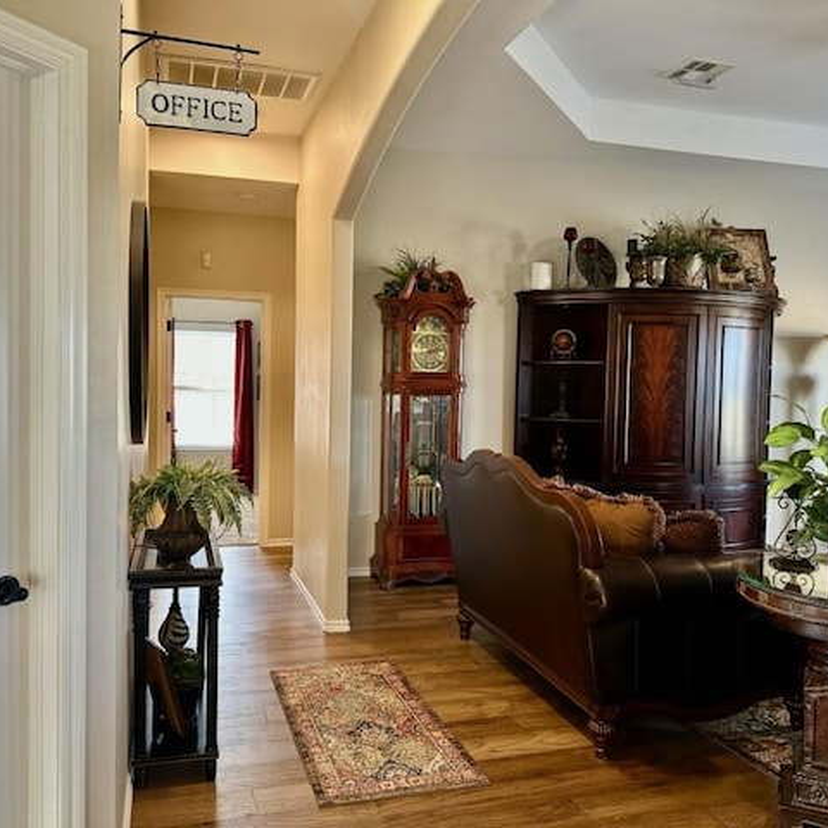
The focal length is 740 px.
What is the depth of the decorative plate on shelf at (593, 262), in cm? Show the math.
Opposite edges: (594, 237), (594, 288)
True span: about 37.3 cm
Span in the image = 288 - 237 = 51 px
Distance from the camera = focal length * true span / span in the image = 740 * 37.3 / 51 = 541.2 cm
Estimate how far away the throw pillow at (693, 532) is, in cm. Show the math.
Opposite edges: (663, 533), (725, 533)
True span: about 24.5 cm
Span in the image = 725 - 663 = 62 px
Distance from the camera = focal length * true span / span in the image = 740 * 24.5 / 62 = 292.4 cm
